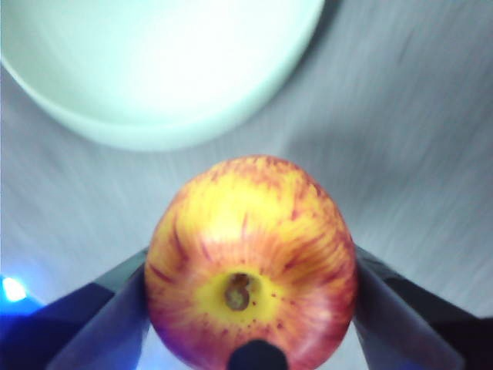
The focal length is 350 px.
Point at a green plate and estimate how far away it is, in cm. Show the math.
Position in the image: (155, 62)
Opposite edges: (11, 75), (286, 75)
Span in pixels = 286 − 11 = 275 px
Real span ≈ 15.1 cm
Depth = focal length × real span / span in pixels = 350 × 15.1 / 275 = 19.2 cm
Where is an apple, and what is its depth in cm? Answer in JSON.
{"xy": [250, 258], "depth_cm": 8.7}
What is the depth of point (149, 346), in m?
0.230
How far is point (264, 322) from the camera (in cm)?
9.4
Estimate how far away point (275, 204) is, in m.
0.090
